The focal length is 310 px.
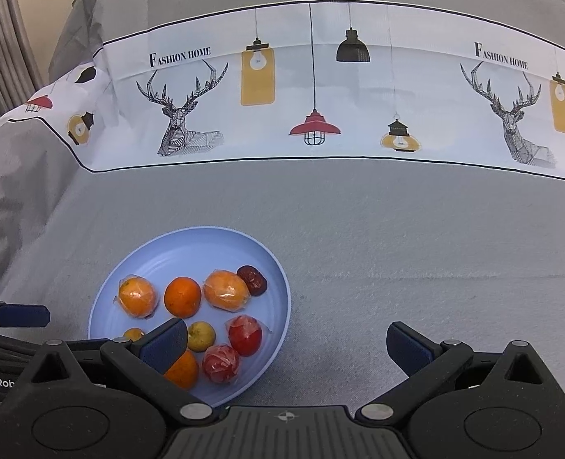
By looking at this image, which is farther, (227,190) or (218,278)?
(227,190)

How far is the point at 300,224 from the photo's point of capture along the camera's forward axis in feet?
1.136

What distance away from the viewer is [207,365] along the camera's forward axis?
0.207m

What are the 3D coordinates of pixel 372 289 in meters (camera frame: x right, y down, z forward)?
(0.085, 0.055, 0.275)

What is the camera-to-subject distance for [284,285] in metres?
0.260

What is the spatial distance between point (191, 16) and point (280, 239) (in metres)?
0.467

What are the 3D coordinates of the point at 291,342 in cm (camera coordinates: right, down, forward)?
(0.8, 9.5, 24.7)

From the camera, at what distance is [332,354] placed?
23.4 cm

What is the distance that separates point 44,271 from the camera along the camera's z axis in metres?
0.333

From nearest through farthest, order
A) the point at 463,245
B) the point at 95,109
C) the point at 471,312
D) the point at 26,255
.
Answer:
the point at 471,312, the point at 463,245, the point at 26,255, the point at 95,109

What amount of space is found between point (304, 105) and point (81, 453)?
0.517 m

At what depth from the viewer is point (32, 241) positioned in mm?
374

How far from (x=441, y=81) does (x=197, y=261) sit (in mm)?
480

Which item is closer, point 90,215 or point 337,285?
point 337,285

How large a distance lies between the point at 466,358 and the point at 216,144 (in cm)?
48.2

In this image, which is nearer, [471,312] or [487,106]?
[471,312]

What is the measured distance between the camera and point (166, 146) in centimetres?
50.6

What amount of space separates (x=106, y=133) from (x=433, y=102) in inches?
24.51

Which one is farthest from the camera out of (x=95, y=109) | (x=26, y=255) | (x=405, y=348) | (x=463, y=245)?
(x=95, y=109)

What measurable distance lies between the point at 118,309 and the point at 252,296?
0.142 metres

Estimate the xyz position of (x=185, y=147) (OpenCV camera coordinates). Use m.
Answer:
(-0.165, -0.142, 0.496)

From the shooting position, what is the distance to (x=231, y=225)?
357 mm

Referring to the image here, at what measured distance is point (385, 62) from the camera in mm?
444
